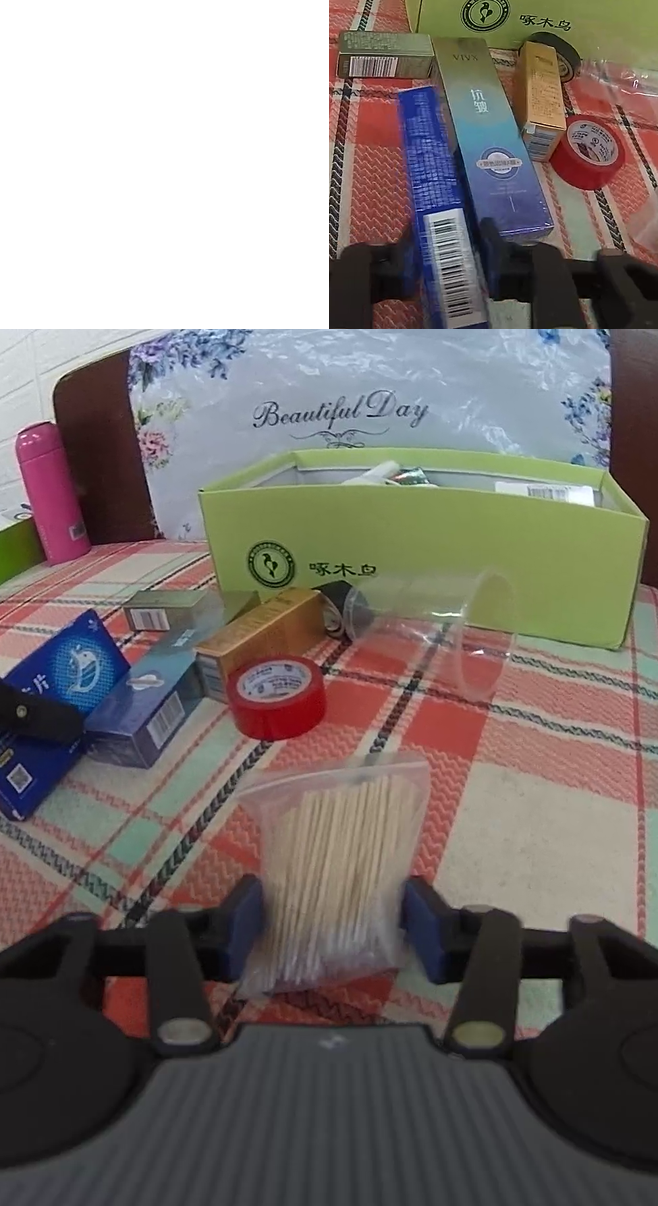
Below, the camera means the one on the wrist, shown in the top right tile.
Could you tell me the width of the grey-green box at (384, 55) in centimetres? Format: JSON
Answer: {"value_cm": 3}
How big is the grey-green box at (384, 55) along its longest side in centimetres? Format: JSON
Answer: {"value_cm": 6}
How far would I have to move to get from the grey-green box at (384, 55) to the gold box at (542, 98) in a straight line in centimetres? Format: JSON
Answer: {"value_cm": 10}
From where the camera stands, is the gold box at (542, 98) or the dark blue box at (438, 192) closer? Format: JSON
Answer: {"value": "dark blue box"}
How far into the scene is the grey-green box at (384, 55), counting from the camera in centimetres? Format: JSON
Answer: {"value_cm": 23}
